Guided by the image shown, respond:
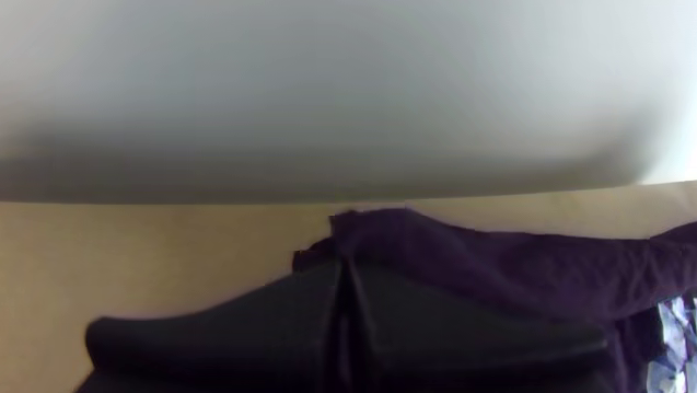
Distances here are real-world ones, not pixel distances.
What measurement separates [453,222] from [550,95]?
0.235 metres

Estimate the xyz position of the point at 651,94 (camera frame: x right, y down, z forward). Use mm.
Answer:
(475, -147, 432)

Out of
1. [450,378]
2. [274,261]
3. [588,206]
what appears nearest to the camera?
[450,378]

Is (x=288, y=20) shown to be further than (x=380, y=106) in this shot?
No

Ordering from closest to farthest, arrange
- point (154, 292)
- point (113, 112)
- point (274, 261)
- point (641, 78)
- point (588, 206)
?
point (154, 292), point (274, 261), point (113, 112), point (588, 206), point (641, 78)

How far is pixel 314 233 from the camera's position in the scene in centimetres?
25.0

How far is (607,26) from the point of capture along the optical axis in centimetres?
32.0

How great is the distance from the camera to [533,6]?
289mm

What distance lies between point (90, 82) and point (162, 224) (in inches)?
5.67

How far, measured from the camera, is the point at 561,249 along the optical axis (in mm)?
281

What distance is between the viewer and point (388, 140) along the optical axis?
38.3 centimetres

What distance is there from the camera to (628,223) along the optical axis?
1.067ft

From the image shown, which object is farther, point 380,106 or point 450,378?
point 380,106

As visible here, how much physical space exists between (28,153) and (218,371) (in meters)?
0.390

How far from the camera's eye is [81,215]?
0.701 ft

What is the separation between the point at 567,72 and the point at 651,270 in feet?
0.783

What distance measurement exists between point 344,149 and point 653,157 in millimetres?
662

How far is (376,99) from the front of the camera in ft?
1.111

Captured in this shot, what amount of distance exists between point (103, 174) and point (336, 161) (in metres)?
0.244

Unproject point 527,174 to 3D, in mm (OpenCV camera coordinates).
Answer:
(257, -28, 498)

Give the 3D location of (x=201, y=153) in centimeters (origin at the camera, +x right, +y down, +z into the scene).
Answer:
(-13.9, -3.9, 33.7)

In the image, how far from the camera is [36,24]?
7.54 inches

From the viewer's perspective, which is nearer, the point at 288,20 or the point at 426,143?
the point at 288,20
